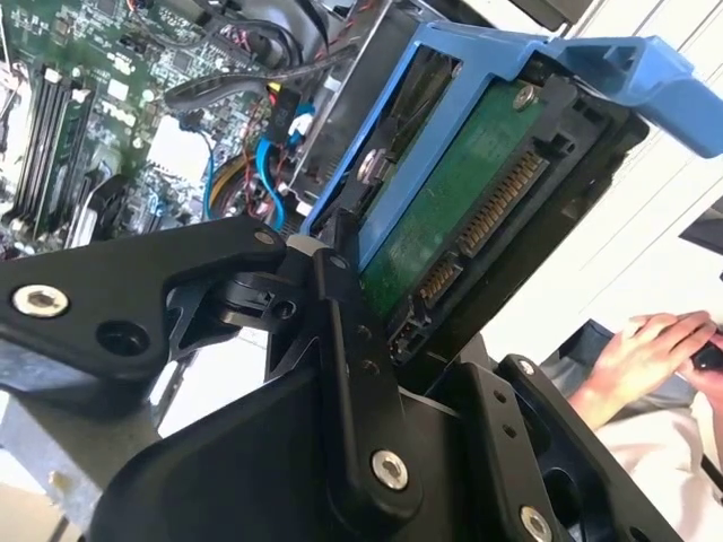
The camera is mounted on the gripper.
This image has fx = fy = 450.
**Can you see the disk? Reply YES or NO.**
YES

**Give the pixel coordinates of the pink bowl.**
Not in view

